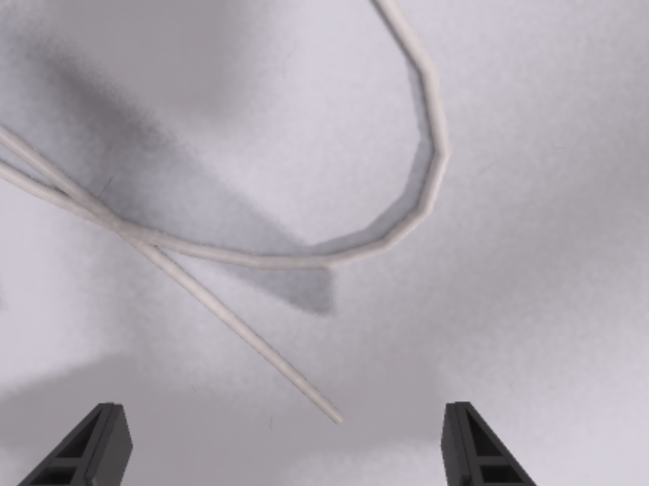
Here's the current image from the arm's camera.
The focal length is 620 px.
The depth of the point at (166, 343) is 148 mm.
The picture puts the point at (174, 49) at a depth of 109 mm.
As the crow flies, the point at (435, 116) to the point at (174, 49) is 49 mm.
